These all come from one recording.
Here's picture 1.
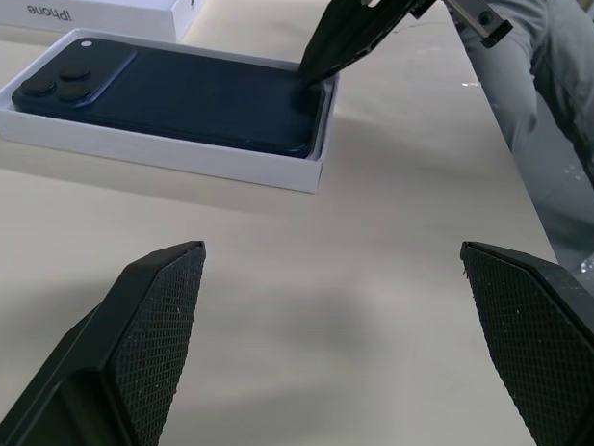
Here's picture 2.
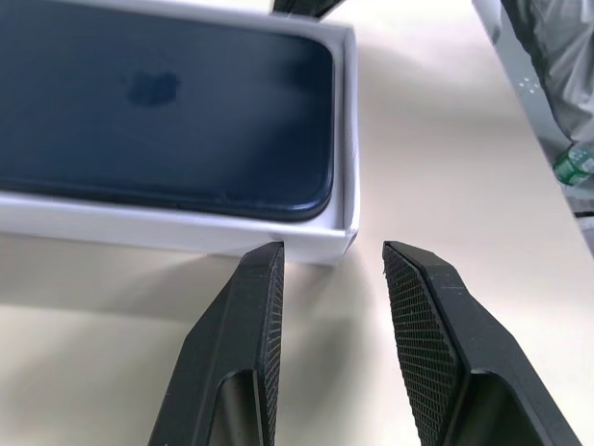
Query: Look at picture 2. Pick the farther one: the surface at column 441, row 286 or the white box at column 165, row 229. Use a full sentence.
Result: Between the surface at column 441, row 286 and the white box at column 165, row 229, the object deeper in the scene is the white box at column 165, row 229.
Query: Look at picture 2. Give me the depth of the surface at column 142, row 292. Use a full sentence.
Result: The estimated depth of the surface at column 142, row 292 from the camera is 10.2cm.
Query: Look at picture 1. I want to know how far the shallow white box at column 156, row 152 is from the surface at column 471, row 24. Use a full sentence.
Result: The vector from the shallow white box at column 156, row 152 to the surface at column 471, row 24 has a length of 16.5cm.
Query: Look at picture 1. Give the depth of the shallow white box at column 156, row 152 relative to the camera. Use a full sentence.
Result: The estimated depth of the shallow white box at column 156, row 152 from the camera is 18.7cm.
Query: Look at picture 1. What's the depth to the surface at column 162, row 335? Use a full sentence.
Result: Along the camera's viewing axis, the surface at column 162, row 335 is 7.3cm out.
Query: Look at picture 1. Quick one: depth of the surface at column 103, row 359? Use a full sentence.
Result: The range from the camera to the surface at column 103, row 359 is 5.6cm.
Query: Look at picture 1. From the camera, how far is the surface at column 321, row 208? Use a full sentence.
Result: The surface at column 321, row 208 has a depth from the camera of 18.7cm.
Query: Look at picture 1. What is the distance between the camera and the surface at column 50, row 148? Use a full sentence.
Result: The camera sees the surface at column 50, row 148 at a depth of 19.3cm.
